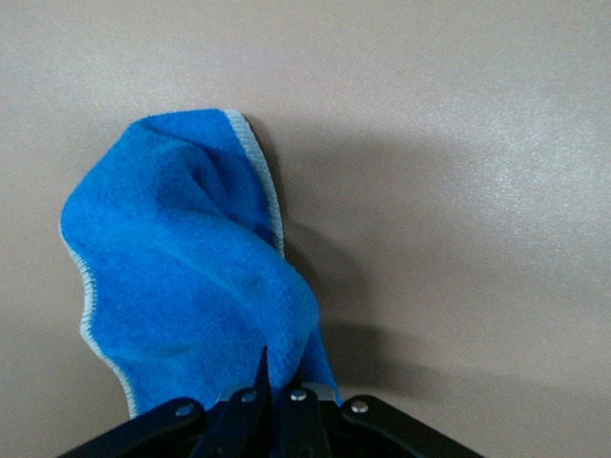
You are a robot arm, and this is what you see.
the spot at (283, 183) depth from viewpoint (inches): 5.9
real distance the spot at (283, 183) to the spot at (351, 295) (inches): 2.1
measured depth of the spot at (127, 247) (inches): 5.8
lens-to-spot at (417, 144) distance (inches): 5.3
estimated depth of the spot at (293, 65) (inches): 5.6
